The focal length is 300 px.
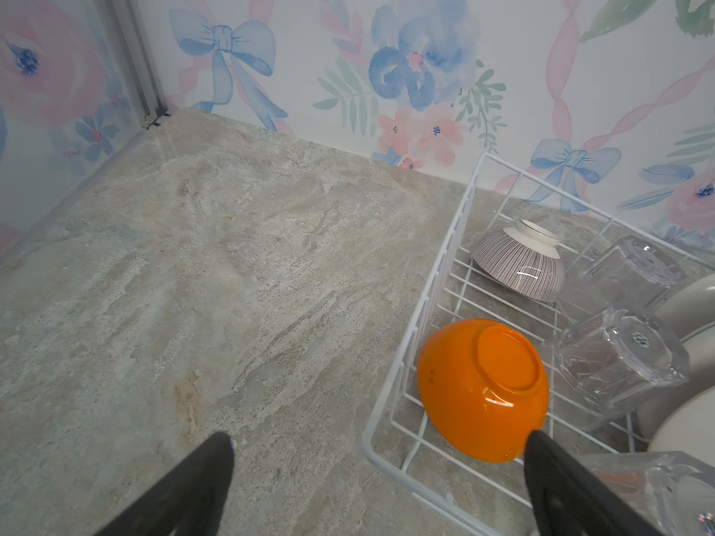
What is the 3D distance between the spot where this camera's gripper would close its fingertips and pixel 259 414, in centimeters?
18.8

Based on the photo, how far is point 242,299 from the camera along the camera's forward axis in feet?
1.016

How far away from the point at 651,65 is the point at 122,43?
0.722m

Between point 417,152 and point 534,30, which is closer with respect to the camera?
point 534,30

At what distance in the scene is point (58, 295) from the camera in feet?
0.943

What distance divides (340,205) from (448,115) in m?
0.225

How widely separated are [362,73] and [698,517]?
52.7 centimetres

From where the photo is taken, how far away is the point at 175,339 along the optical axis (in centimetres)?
27.6

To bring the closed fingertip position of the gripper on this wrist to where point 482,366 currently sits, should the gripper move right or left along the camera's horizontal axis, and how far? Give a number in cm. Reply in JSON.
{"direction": "right", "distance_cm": 9.1}

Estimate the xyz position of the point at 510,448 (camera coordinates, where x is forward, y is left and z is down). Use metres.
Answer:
(0.223, -0.120, 0.132)

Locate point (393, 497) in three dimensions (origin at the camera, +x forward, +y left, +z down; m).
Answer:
(0.230, -0.029, 0.169)

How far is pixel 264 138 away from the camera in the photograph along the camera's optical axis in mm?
485

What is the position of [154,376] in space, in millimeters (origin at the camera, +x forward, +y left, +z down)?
(256, 165, 83)

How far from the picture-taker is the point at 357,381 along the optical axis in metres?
0.277

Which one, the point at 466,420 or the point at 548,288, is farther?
the point at 548,288

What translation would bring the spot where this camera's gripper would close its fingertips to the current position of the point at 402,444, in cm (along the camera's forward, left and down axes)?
(16.1, -3.3, 9.0)

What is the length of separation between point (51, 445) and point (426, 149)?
535 millimetres

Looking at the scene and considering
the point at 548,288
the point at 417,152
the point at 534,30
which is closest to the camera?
the point at 548,288

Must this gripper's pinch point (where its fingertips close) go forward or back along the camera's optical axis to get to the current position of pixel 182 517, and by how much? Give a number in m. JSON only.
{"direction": "back", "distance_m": 0.021}

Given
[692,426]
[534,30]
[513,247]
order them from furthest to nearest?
[534,30], [513,247], [692,426]

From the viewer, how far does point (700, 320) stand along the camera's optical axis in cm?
27.6

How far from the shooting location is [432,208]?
0.455 m

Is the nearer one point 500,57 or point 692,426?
point 692,426

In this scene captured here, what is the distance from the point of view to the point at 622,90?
0.411m

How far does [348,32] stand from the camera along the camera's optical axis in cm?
41.5

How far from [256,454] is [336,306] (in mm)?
142

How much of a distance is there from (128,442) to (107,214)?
237 mm
